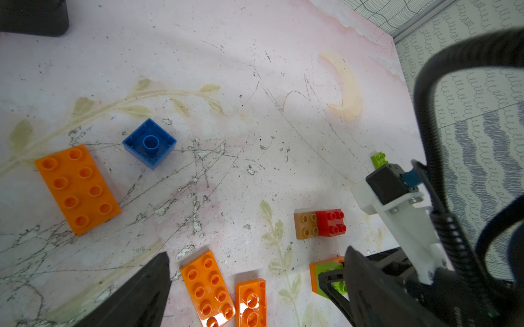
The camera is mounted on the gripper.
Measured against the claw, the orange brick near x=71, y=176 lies left.
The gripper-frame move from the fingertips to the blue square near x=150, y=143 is 10.3 centimetres left, 2.1 centimetres up and 10.0 centimetres forward.
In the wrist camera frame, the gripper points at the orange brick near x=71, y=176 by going up.
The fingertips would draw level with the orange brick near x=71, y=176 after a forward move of 6.3 centimetres.
